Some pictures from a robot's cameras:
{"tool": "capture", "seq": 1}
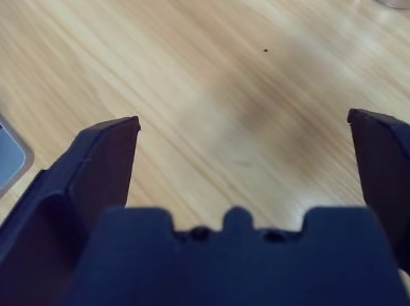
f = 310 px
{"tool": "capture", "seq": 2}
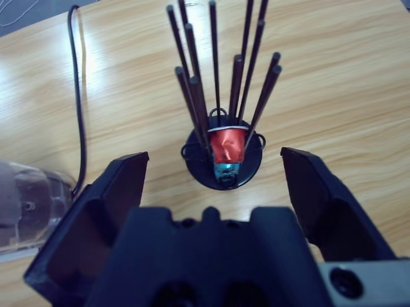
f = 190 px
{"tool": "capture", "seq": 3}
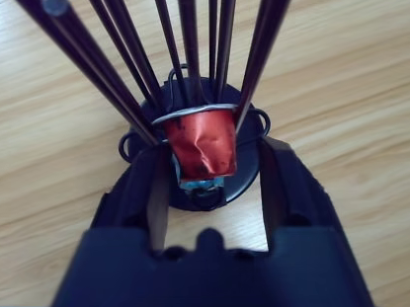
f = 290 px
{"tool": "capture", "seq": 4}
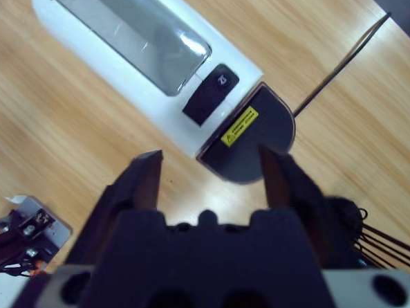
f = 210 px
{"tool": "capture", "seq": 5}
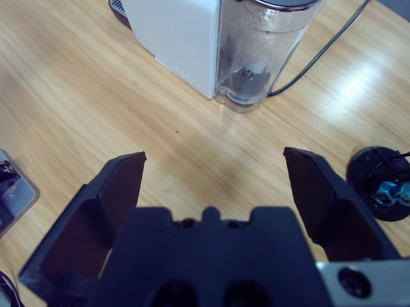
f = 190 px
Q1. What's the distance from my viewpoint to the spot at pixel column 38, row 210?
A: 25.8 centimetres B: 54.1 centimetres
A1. A

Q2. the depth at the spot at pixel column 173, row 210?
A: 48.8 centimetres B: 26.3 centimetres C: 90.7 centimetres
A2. B

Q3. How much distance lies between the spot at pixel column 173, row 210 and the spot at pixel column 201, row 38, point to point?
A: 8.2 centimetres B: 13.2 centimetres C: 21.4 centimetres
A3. C

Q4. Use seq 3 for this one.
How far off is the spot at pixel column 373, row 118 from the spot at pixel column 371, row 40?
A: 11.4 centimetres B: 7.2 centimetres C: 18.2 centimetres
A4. B

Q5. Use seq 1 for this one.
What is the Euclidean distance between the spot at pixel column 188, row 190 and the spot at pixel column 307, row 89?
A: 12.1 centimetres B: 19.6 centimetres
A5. A

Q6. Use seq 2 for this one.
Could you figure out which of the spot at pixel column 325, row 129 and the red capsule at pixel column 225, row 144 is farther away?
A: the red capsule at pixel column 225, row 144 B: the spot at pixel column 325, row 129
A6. B

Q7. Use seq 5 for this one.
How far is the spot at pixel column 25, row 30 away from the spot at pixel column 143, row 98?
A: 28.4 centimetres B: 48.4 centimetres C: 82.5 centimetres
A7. A

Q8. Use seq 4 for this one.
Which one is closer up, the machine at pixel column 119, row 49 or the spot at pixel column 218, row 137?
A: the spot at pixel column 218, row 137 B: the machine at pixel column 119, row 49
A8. B

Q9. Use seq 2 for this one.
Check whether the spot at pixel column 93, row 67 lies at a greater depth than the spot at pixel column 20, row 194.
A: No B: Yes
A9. B

